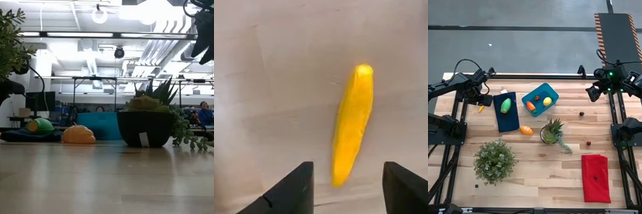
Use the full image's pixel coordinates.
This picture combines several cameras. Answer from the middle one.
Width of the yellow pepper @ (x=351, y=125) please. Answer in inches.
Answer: approximately 0.6 in
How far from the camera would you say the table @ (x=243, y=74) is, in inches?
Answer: approximately 5.4 in
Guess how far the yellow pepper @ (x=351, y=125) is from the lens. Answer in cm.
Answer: approximately 14.0 cm
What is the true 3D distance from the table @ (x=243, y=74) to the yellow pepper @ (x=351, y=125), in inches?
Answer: approximately 2.4 in
